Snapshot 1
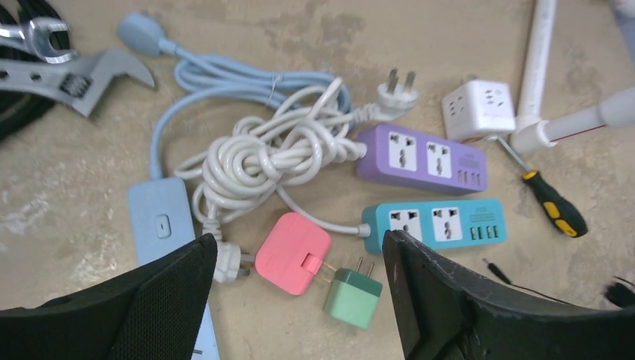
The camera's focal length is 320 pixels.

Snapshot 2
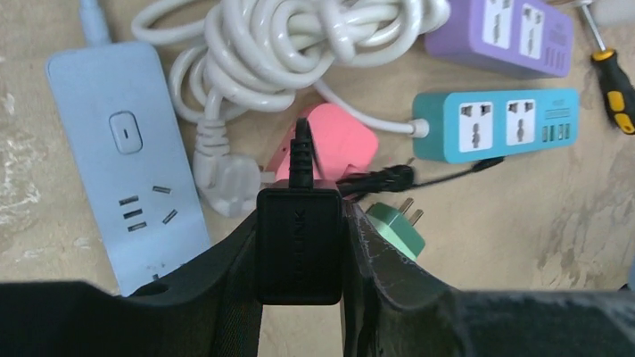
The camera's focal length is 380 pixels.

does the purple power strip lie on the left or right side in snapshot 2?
right
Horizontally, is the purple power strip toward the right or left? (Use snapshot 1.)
right
